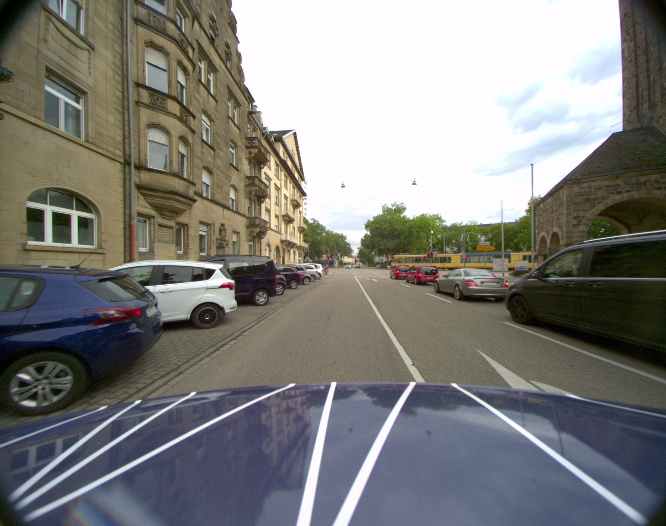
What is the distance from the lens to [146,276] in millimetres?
4854

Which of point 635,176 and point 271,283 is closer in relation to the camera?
point 271,283

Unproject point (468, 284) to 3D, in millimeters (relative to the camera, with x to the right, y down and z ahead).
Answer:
(5071, 717, 8858)

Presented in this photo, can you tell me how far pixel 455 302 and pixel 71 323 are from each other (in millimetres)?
10764

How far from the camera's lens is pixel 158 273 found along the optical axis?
197 inches

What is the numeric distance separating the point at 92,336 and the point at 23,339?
48cm

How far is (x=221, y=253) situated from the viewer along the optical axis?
17.9 meters

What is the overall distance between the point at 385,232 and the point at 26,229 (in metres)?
68.1

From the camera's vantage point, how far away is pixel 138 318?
121 inches

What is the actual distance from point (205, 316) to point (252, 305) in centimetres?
396

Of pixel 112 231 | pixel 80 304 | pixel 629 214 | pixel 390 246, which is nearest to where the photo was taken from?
pixel 80 304

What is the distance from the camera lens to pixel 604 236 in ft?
158

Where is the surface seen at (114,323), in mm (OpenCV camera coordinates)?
(-2542, 668, 2704)

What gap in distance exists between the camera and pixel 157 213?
11208 millimetres

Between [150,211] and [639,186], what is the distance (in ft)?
89.1

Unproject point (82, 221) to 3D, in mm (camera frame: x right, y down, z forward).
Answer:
(-9014, -1583, 8361)

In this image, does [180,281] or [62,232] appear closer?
[180,281]

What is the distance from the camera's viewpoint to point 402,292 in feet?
42.9

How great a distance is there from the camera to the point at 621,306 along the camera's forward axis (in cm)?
351

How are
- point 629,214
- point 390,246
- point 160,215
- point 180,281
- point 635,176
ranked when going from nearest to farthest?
1. point 180,281
2. point 160,215
3. point 635,176
4. point 629,214
5. point 390,246

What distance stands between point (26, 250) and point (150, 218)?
461 centimetres

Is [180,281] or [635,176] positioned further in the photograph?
[635,176]

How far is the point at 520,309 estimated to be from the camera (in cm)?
562
